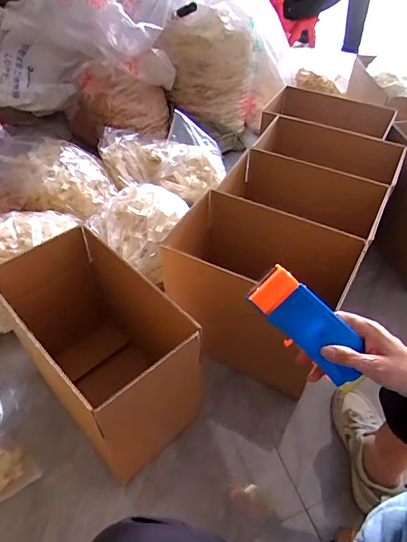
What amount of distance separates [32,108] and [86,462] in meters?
1.41

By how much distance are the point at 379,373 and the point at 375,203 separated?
2.148ft

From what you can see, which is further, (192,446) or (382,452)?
(192,446)

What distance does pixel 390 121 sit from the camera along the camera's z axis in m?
1.11

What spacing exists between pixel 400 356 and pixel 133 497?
615mm

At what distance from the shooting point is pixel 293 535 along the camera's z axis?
41.05 inches

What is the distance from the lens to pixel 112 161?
1264 mm

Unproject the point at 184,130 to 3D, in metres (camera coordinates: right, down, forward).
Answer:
(-0.059, -0.440, 1.235)

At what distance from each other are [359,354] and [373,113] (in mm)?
979

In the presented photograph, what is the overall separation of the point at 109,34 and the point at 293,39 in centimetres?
82.3

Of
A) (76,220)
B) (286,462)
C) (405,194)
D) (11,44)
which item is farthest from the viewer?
(11,44)

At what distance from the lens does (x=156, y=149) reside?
1.29 metres

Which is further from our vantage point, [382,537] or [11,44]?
[11,44]

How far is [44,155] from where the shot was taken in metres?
1.18

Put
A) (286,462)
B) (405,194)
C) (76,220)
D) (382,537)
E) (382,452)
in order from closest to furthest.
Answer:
1. (382,537)
2. (382,452)
3. (286,462)
4. (405,194)
5. (76,220)

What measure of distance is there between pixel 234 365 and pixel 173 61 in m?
1.12

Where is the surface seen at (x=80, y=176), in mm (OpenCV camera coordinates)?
(-363, -279, 1160)

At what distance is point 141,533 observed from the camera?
36.5 cm

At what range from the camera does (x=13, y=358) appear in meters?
0.94

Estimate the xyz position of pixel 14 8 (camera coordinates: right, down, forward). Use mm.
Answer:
(-679, -945, 1411)

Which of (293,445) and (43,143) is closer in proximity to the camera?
(293,445)

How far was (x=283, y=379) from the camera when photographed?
3.039 feet

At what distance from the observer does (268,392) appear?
0.92m
